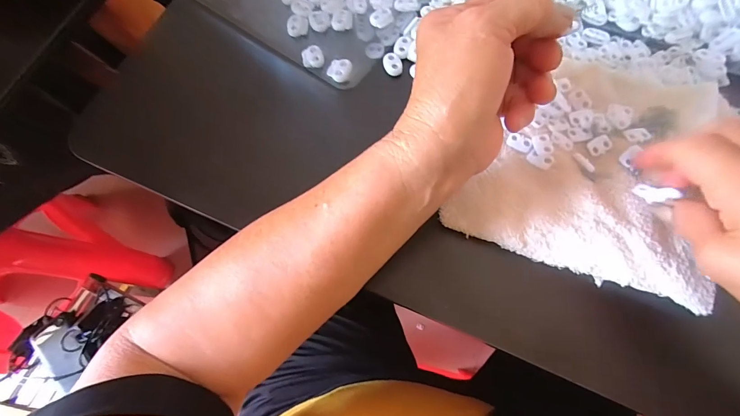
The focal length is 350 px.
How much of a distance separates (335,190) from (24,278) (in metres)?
1.356

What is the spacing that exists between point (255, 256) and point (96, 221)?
108.8 cm

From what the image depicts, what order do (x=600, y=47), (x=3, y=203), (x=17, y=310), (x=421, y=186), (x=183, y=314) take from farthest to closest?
1. (x=17, y=310)
2. (x=3, y=203)
3. (x=600, y=47)
4. (x=183, y=314)
5. (x=421, y=186)

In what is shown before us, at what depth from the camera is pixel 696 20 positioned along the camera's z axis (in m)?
0.288

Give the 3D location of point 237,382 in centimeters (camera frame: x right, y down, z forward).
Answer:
(-8.7, 11.4, 22.8)

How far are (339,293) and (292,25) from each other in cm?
25.0

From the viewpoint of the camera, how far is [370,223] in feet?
0.638

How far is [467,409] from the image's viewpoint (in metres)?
0.289

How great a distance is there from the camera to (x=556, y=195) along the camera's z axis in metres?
0.254

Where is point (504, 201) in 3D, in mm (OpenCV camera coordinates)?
(97, -4, 251)

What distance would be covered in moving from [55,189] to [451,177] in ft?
2.711

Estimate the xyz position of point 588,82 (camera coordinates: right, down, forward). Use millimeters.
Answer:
(174, -100, 277)

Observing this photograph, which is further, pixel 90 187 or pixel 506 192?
pixel 90 187

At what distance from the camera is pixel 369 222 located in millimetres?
194

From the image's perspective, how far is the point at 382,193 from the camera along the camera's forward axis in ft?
0.619

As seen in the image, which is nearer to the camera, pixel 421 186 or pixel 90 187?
pixel 421 186

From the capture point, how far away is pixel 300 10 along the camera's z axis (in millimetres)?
343

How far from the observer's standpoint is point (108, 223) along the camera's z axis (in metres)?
1.038

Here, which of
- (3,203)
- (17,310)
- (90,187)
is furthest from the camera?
(90,187)

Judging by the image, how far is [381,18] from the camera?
0.322 m

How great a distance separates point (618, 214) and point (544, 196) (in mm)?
50

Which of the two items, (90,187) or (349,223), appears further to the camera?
(90,187)

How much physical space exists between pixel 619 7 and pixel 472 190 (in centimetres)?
21.7
